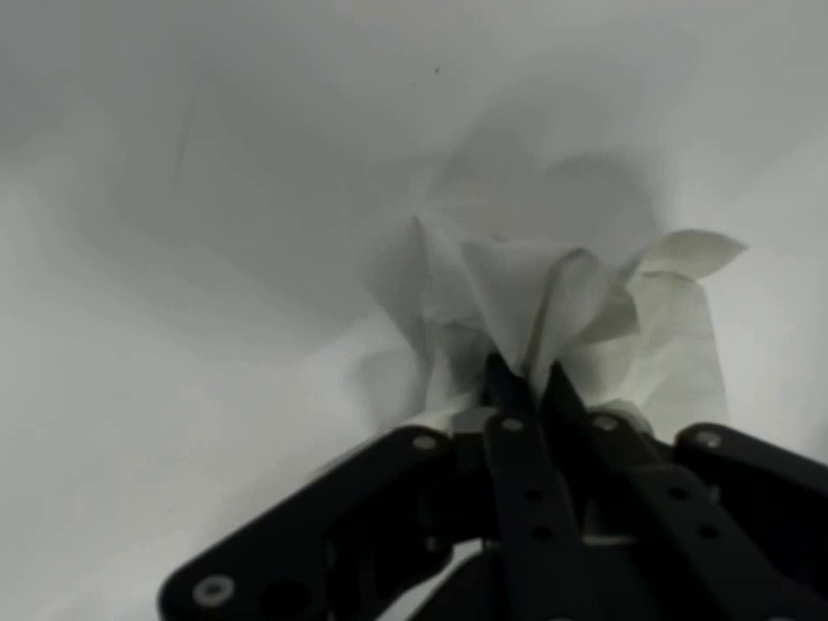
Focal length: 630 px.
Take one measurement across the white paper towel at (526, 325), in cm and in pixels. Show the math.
Real size ~ 8.1 cm
Opposite edges: (421, 318), (714, 340)
Apparent size = sqrt((714 - 421)**2 + (340 - 318)**2) = 294 px
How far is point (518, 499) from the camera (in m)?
0.096
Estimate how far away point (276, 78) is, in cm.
14.6
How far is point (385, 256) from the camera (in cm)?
16.2
